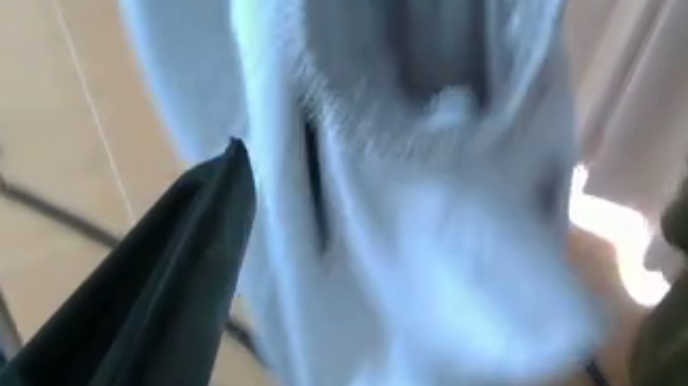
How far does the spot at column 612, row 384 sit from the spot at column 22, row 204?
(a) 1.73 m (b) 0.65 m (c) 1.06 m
c
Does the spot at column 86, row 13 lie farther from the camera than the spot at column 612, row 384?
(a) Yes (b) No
a
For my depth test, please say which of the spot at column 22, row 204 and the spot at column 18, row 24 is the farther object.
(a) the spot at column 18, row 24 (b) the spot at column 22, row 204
a
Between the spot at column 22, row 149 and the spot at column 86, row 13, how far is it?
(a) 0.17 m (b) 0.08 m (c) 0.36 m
c
